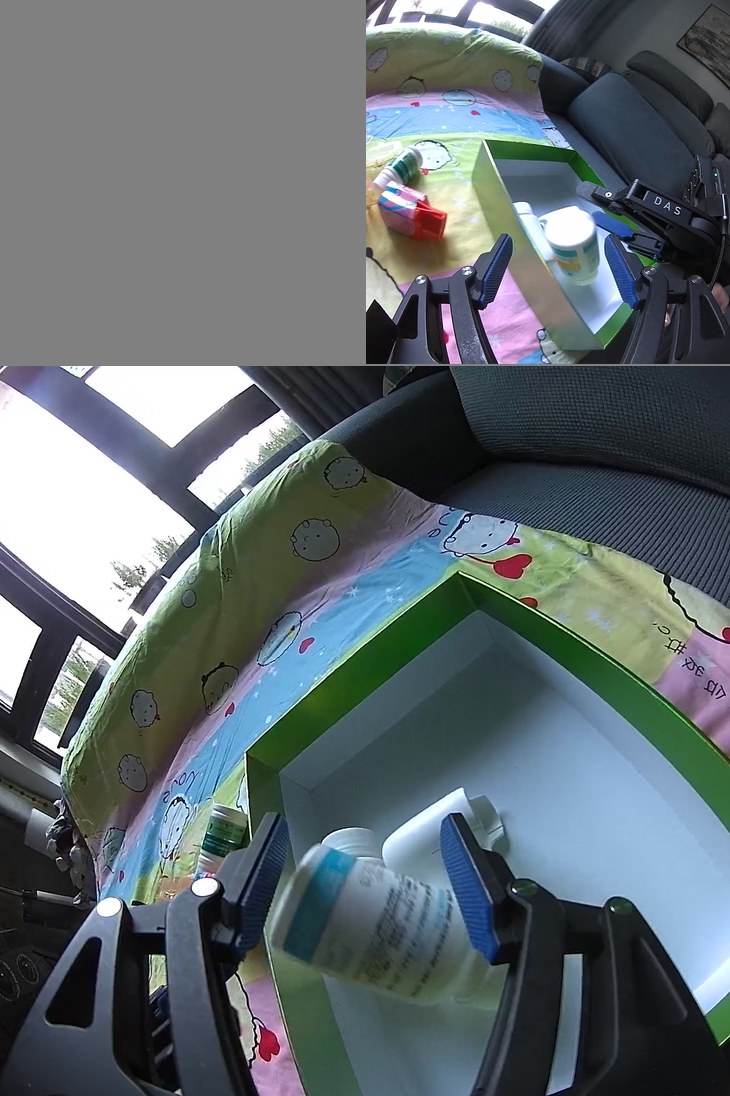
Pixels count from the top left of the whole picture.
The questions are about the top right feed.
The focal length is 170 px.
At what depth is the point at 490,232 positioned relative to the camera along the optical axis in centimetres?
20.8

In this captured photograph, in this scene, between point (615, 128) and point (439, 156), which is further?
point (615, 128)

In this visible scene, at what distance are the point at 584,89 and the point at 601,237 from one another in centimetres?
77.2

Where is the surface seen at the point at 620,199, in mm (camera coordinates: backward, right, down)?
(-129, 58, 14)

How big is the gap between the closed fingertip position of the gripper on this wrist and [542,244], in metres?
0.061

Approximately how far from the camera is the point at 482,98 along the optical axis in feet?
1.429

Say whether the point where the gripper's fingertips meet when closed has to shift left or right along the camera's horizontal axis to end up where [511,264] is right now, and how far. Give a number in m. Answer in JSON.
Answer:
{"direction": "left", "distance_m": 0.050}

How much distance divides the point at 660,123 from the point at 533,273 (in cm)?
77.8

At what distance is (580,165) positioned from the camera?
1.113 ft

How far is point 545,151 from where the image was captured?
298 mm

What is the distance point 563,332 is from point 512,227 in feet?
0.395

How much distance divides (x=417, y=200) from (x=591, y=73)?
40.71 inches

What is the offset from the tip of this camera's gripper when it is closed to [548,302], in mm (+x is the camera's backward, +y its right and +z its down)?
(-4, -9, 70)

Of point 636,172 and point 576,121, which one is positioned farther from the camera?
point 576,121

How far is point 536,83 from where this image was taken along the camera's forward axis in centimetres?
58.3

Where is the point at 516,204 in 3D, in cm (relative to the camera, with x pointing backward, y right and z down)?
(-21.4, -4.0, 2.8)

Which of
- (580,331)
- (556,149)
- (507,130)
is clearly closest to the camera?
(580,331)

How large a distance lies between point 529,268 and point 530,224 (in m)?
0.056

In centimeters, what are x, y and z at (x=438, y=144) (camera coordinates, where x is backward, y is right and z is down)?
(-25.8, -19.7, -7.0)

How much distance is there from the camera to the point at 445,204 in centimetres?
20.0

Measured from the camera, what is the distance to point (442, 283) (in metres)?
0.065

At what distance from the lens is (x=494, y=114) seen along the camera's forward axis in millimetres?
422

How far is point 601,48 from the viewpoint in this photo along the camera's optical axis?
3.232 ft

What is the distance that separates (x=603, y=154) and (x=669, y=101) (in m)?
0.496

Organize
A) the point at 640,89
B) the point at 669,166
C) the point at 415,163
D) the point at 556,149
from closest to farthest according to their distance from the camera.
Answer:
the point at 415,163 → the point at 556,149 → the point at 669,166 → the point at 640,89

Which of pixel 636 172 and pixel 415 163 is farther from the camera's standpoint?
pixel 636 172

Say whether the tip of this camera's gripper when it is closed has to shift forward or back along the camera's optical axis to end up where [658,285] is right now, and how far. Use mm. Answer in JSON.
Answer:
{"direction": "back", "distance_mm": 73}
